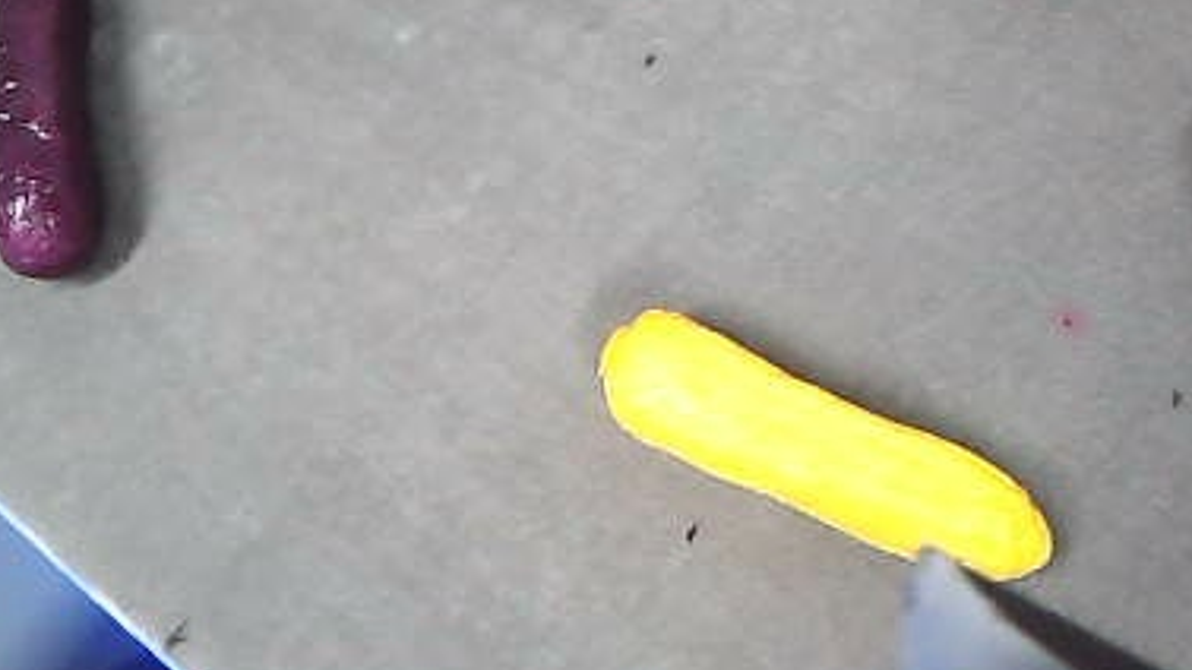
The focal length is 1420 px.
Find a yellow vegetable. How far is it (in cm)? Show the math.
Pixel: (690, 393)
Opposite edges: (606, 351), (1045, 560)
Apparent size = √((1045 - 606)² + (560 - 351)²) = 486 px
Actual size ≈ 13.2 cm
Distance from the camera = focal length × actual size / apparent size = 1420 × 13.2 / 486 = 38.6 cm
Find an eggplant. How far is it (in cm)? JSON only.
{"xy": [39, 153], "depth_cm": 46.5}
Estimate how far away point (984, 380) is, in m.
0.431
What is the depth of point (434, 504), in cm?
44.2
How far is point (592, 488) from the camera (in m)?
0.437
